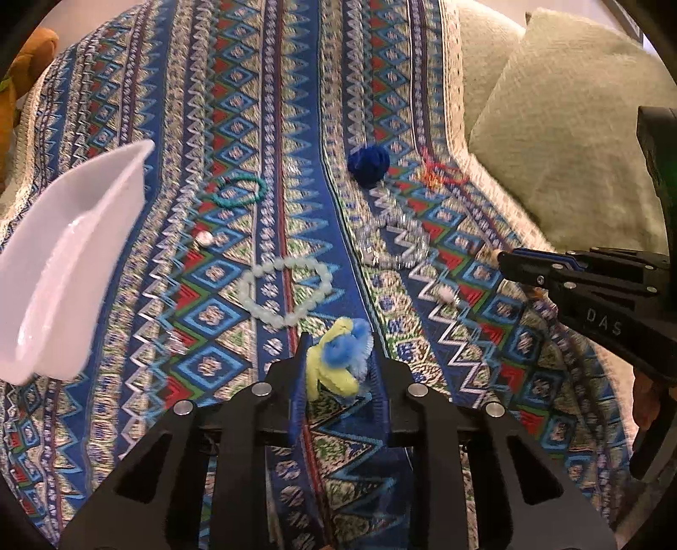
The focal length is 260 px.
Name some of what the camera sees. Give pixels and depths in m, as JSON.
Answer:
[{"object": "patterned blanket", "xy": [275, 127], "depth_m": 0.279}]

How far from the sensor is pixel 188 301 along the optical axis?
163mm

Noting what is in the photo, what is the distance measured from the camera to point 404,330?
0.157 meters

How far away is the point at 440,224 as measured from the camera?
8.97 inches

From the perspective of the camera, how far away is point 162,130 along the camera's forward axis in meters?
0.236

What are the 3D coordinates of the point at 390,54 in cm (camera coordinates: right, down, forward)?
(7.2, -30.5, 25.7)

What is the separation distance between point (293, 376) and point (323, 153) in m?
0.282

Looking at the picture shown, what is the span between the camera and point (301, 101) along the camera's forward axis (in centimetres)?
27.5

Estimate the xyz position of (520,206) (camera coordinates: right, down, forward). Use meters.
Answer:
(0.230, -0.088, 0.264)

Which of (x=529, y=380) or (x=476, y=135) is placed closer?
(x=529, y=380)

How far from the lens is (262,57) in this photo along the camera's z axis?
0.232 m

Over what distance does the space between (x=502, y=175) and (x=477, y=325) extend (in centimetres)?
24.8

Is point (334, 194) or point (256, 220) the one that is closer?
point (256, 220)

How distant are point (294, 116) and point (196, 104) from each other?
131mm

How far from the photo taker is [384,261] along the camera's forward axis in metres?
0.194

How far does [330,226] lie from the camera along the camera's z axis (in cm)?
21.7

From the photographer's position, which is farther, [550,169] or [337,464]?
[550,169]

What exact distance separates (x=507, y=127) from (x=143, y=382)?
1.471ft
